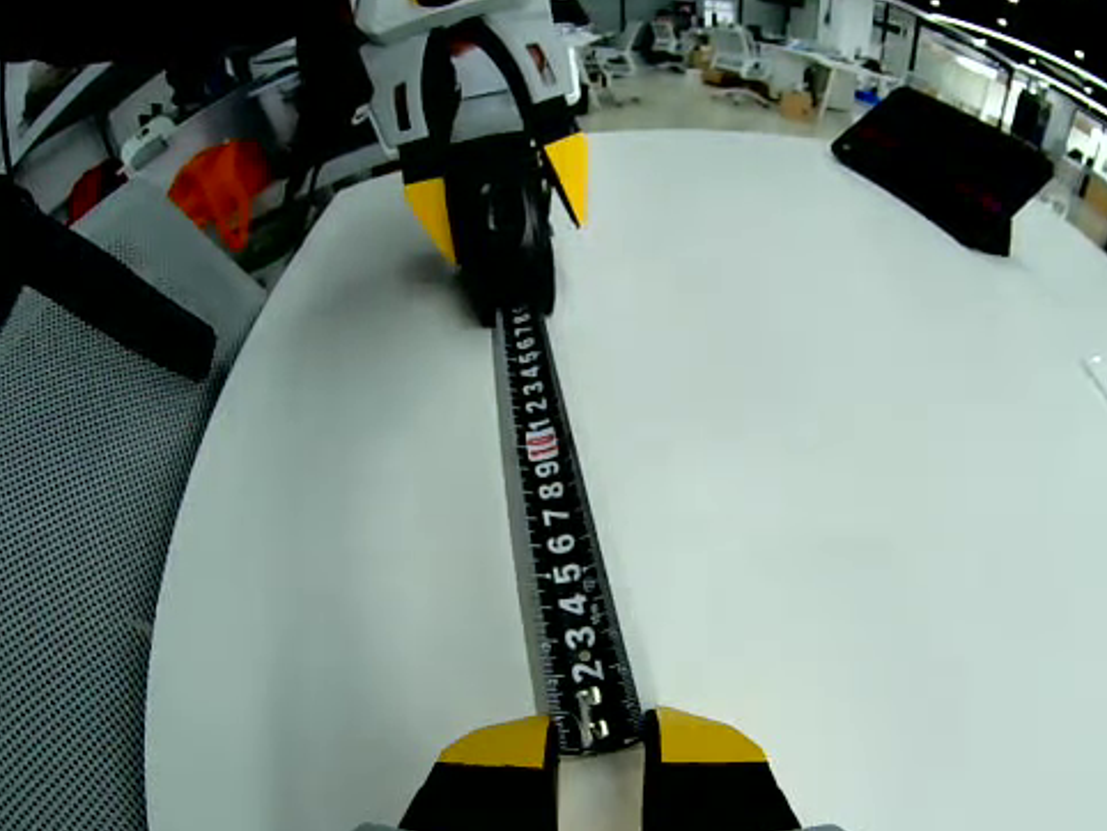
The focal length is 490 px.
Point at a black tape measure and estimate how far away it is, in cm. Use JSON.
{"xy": [593, 710], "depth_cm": 11.5}
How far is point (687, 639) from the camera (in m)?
0.140
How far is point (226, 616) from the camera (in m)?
0.144
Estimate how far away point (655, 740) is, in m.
0.091
